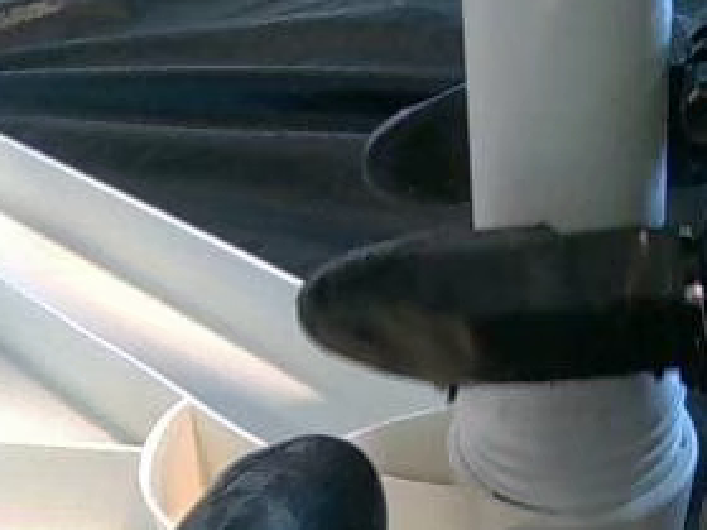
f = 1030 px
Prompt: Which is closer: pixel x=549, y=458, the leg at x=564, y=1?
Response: the leg at x=564, y=1

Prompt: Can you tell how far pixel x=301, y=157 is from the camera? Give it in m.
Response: 0.392m

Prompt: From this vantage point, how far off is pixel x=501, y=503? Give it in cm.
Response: 19.0cm

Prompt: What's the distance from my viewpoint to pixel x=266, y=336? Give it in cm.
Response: 27.5cm

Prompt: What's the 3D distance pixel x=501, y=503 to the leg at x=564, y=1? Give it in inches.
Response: 3.6in

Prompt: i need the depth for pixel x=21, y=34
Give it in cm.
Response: 56.5cm

